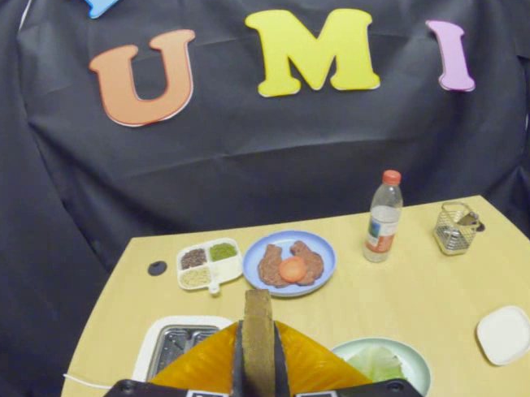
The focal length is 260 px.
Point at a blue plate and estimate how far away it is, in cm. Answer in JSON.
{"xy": [282, 238], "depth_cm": 64.0}
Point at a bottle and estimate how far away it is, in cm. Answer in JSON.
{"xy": [387, 203], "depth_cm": 46.2}
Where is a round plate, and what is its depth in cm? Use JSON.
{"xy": [412, 361], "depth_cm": 29.5}
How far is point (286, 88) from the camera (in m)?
0.653
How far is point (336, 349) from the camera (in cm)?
34.7
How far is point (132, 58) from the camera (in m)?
0.549
